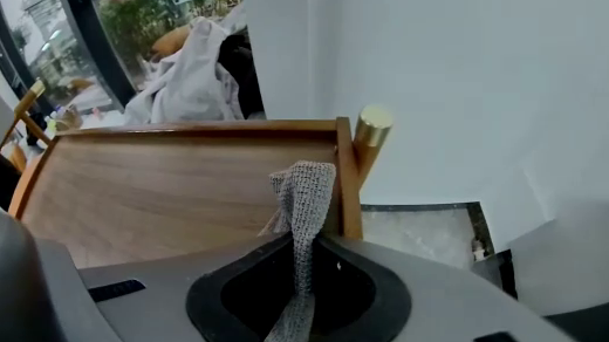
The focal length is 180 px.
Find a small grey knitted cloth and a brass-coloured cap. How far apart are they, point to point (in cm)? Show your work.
Small grey knitted cloth: pixel (303, 185), depth: about 9.7 cm
Brass-coloured cap: pixel (374, 121), depth: about 11.1 cm
Gap across the image: about 6.0 cm
Depth gap = 11.1 - 9.7 = 1.4 cm
Straight-line distance = sqrt(gap across the image^2 + depth gap^2) = sqrt(6.0^2 + 1.4^2) = 6.2 cm
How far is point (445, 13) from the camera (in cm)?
18.5
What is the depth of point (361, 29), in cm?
23.3
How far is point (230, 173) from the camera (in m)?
0.146
